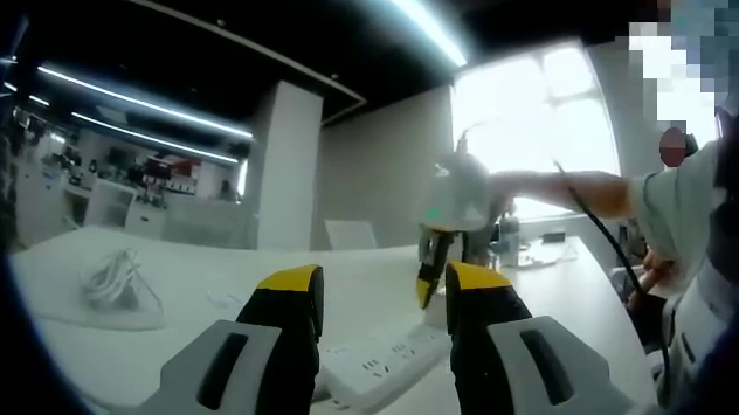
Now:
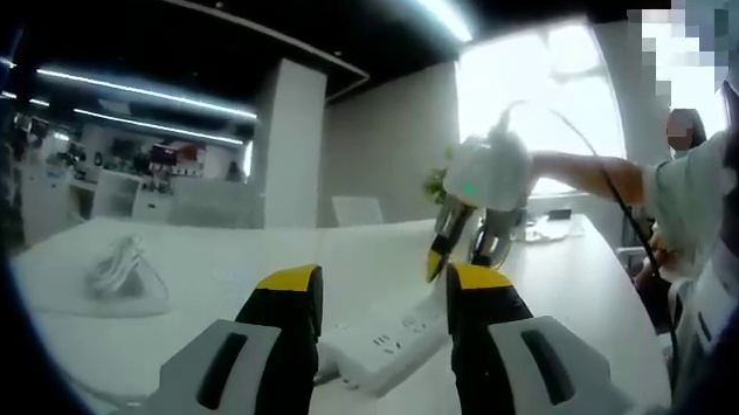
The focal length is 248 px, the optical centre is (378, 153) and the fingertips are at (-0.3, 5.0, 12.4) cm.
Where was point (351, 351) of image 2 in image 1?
[341, 374]
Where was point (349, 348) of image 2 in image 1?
[339, 372]
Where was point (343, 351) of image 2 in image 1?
[334, 374]
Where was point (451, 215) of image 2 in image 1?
[433, 242]
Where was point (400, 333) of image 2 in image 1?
[389, 358]
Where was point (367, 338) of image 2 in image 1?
[357, 362]
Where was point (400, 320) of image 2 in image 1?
[390, 346]
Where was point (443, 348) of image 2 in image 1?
[433, 373]
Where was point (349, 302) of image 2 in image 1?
[341, 326]
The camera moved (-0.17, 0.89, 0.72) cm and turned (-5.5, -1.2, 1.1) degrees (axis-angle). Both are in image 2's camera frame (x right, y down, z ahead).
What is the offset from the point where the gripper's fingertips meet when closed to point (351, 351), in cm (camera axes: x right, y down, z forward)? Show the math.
Same point in image 1: (341, 374)
Lens distortion: too large to triangulate
Estimated depth ≈ 15.6 cm
Right of the camera ≈ -2.3 cm
Down from the camera ≈ 16.4 cm
Offset = (right, down, depth) − fingertips = (-2.3, 16.4, 15.6) − (-0.3, 5.0, 12.4) = (-2.0, 11.4, 3.2) cm
Between the fingers? no
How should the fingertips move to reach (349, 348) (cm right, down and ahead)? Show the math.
Same point in image 1: (339, 372)
Lens distortion: too large to triangulate
Estimated depth ≈ 15.9 cm
Right of the camera ≈ -2.5 cm
Down from the camera ≈ 16.4 cm
Offset = (right, down, depth) − fingertips = (-2.5, 16.4, 15.9) − (-0.3, 5.0, 12.4) = (-2.2, 11.4, 3.5) cm
Between the fingers? no
